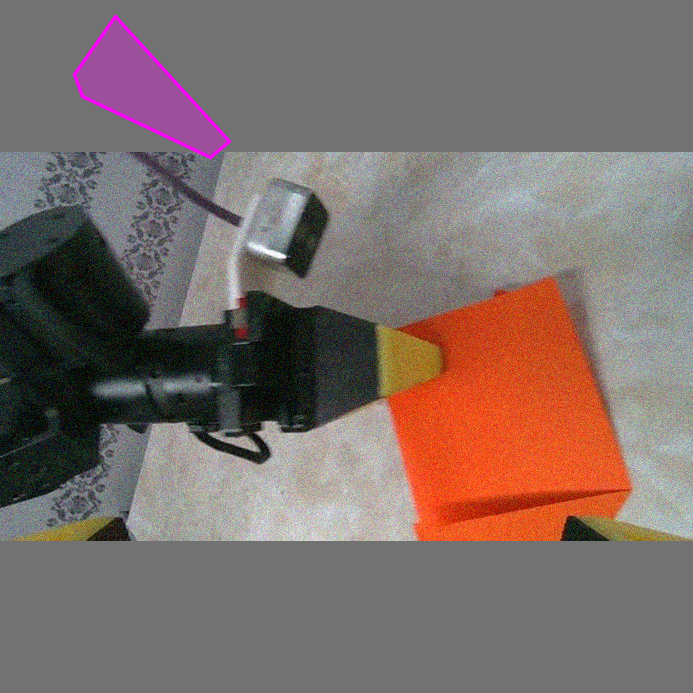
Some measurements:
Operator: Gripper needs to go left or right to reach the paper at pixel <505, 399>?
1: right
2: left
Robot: 1
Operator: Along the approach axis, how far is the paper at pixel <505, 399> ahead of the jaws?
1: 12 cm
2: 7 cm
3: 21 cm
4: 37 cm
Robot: 1
